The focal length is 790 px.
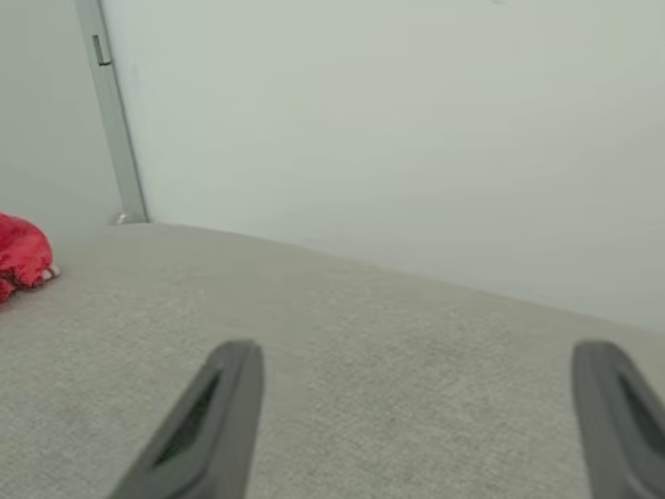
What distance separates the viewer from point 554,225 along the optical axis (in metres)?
0.66

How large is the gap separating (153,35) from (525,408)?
745 mm

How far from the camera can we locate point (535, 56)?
63.1 cm

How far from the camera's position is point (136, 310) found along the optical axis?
497 millimetres

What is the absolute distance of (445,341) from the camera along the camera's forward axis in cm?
42.5

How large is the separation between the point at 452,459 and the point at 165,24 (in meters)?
0.74

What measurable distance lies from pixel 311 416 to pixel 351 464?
0.144 feet

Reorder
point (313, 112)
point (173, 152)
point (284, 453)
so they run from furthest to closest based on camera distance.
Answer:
1. point (173, 152)
2. point (313, 112)
3. point (284, 453)

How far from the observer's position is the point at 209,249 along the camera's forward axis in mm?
607

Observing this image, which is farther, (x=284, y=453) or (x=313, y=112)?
(x=313, y=112)

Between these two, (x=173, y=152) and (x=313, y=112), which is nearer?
(x=313, y=112)

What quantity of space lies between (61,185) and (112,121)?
105 millimetres

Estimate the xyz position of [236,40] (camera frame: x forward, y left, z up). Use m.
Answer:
(0.862, 0.099, 0.222)

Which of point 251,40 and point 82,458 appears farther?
point 251,40

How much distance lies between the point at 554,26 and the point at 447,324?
29.3 cm

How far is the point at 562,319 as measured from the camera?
46.3cm

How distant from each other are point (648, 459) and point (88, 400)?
0.35 metres

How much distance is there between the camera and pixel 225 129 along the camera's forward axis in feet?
3.02

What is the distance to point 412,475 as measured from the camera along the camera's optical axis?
0.31 metres

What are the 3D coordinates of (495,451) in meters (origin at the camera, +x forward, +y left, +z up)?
(0.322, -0.070, -0.086)

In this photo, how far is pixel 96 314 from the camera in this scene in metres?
0.50

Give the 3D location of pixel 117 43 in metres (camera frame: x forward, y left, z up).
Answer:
(1.007, 0.261, 0.252)

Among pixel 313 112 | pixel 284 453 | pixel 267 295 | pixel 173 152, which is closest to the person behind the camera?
pixel 284 453
